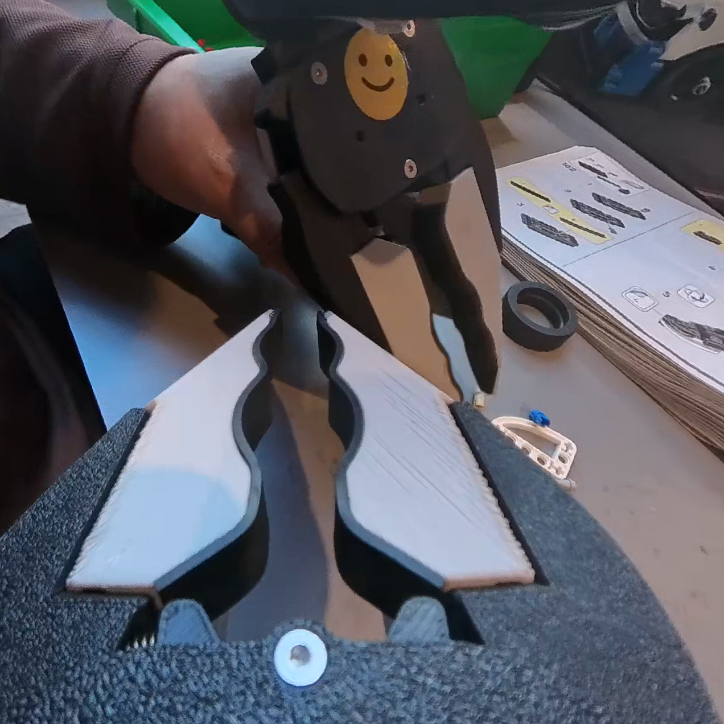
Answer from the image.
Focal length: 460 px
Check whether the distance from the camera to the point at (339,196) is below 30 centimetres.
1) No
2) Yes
2)

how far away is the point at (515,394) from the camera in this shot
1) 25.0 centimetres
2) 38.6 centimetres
1)

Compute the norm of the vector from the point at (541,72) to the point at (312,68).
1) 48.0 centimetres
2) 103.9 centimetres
1)

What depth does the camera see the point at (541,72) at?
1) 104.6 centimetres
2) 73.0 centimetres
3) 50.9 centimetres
3)

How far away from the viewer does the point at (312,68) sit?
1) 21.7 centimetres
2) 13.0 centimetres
2)

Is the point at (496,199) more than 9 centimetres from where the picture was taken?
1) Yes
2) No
1)

